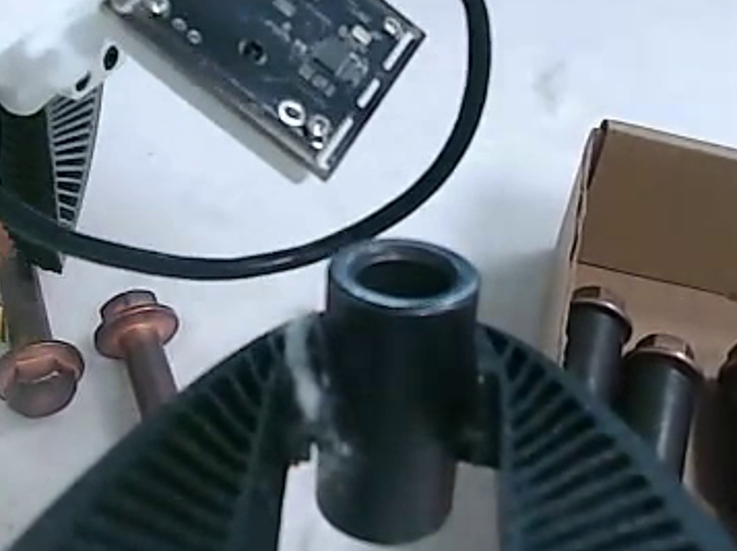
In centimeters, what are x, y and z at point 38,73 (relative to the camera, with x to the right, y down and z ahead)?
(-5.7, -3.5, 16.3)

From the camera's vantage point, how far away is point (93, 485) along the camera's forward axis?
9.6cm

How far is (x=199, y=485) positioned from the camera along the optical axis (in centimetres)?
9.7

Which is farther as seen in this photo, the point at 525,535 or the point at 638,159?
the point at 638,159

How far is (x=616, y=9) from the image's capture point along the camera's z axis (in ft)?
1.170

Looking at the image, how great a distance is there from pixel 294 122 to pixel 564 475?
76 millimetres

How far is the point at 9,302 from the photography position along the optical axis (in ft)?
0.740

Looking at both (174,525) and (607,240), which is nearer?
(174,525)

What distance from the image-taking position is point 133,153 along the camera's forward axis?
0.902 ft

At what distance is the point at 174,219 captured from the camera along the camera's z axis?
0.259m

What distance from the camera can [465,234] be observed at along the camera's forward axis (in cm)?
26.8

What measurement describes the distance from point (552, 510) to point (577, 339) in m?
0.139

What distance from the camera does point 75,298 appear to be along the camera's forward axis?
0.238 meters

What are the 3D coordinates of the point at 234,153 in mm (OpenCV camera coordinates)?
(-40, -37, 280)

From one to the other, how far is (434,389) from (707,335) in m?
0.158

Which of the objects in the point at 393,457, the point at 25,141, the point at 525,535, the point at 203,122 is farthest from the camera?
the point at 203,122

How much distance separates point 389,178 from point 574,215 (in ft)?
0.245
